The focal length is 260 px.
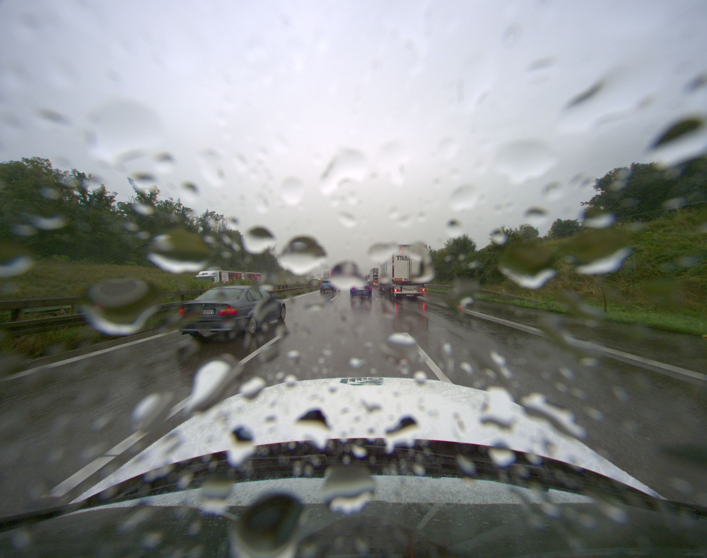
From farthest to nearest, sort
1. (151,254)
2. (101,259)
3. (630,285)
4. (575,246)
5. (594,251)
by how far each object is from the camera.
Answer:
(151,254), (101,259), (575,246), (594,251), (630,285)

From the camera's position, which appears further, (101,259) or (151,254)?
(151,254)

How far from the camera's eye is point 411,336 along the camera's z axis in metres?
6.90

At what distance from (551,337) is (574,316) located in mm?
5867

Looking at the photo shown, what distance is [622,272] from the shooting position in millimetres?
13623

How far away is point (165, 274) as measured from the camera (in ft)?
159

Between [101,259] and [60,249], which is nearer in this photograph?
[60,249]

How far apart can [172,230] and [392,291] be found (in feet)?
280

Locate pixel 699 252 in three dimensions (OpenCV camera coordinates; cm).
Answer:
(1443, -104, 1119)

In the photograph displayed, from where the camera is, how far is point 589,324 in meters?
10.4

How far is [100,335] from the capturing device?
695cm

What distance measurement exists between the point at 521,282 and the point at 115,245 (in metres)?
72.4

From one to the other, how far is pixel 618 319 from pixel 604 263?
788 centimetres

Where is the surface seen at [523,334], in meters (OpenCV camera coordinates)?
(4.31, 1.48, 6.94)

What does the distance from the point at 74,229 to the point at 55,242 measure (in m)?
3.06

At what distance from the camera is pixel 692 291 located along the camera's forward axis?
10260 mm

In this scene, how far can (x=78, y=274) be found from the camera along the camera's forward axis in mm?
33555

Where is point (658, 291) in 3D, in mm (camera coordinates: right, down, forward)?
(12920, 585, 11395)

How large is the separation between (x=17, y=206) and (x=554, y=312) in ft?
230

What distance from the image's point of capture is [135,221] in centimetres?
6311

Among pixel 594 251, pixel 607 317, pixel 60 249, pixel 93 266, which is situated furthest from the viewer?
pixel 60 249

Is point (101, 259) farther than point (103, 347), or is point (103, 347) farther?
point (101, 259)

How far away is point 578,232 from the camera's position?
23.0m
